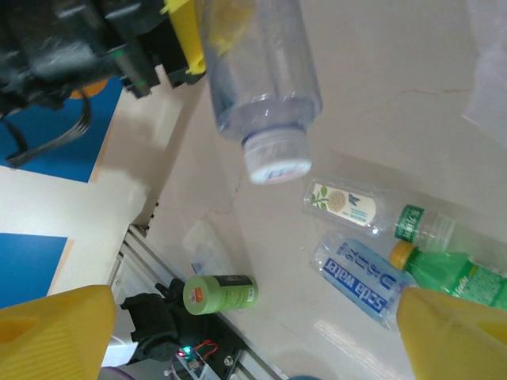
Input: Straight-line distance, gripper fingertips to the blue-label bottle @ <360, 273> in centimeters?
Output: About 26.9 cm
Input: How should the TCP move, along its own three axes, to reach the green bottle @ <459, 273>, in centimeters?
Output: 18.5 cm right, 12.0 cm down, 14.8 cm forward
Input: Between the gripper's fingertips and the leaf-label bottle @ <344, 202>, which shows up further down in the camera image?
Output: The gripper's fingertips
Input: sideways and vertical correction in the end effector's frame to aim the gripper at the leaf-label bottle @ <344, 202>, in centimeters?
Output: 10.2 cm right, 9.9 cm down
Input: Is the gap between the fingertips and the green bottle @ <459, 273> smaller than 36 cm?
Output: Yes
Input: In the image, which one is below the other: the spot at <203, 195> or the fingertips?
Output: The fingertips
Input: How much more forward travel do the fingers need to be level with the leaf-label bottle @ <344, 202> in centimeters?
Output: About 24.1 cm
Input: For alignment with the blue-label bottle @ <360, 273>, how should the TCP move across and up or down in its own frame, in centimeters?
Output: 11.3 cm right, 15.6 cm down
